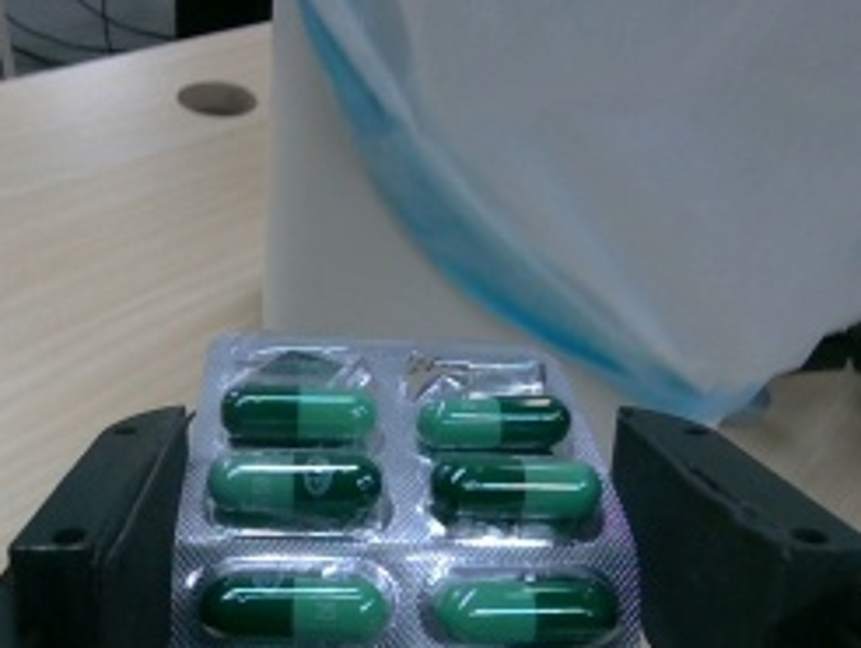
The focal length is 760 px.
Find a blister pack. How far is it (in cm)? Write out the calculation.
Pixel: (404, 642)
Edge pixels: (173, 579), (635, 579)
Size in the image = 635 − 173 = 462 px
True size ≈ 5.5 cm
Distance = focal length × true size ÷ size in the image = 760 × 5.5 ÷ 462 = 9.0 cm
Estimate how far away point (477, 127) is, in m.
0.173
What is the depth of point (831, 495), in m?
0.300
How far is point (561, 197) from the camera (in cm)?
18.3
